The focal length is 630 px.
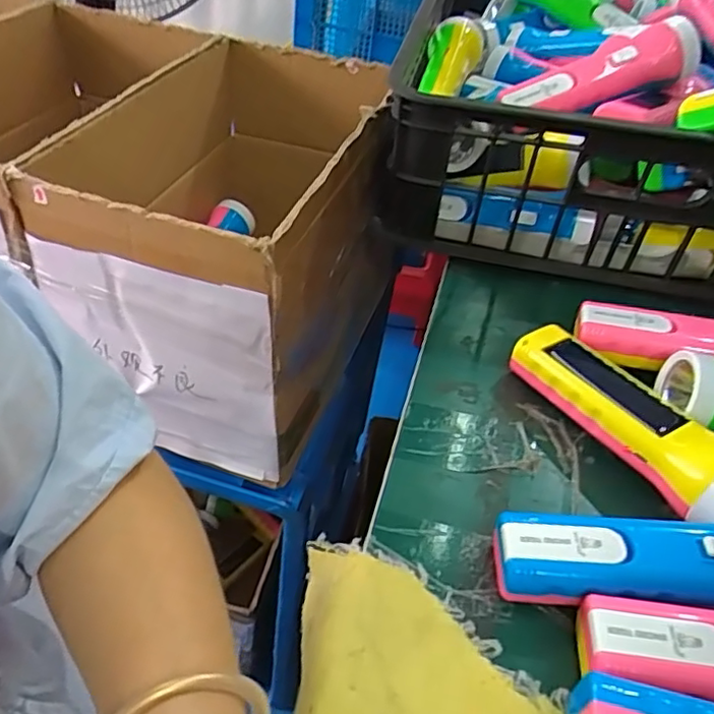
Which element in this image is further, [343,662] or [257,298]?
[257,298]

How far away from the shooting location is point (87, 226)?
1.437 feet

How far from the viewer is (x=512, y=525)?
0.329 meters

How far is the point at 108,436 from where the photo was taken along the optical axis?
0.274 m

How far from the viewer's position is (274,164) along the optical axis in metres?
0.757

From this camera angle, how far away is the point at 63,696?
0.324m

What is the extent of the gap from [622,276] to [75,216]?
42.9 cm

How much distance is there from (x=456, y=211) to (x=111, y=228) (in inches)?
10.84

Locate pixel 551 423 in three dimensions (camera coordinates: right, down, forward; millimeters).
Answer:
(127, 44, 420)

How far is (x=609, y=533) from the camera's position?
0.324 m

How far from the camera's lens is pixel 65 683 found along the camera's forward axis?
33.1cm

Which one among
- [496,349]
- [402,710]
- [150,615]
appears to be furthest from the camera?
[496,349]

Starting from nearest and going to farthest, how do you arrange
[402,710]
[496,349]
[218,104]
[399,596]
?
[402,710], [399,596], [496,349], [218,104]

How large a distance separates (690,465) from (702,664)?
111 mm

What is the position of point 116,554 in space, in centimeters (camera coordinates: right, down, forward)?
(-10.0, 8.2, 25.4)

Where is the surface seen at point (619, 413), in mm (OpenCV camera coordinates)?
(155, 33, 383)

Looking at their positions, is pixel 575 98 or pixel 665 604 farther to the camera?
pixel 575 98

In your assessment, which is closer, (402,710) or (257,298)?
(402,710)

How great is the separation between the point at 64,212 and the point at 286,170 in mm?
363

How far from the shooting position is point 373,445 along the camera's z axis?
1.002m

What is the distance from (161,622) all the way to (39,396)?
10.0cm

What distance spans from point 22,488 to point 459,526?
0.759ft

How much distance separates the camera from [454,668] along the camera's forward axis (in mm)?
303
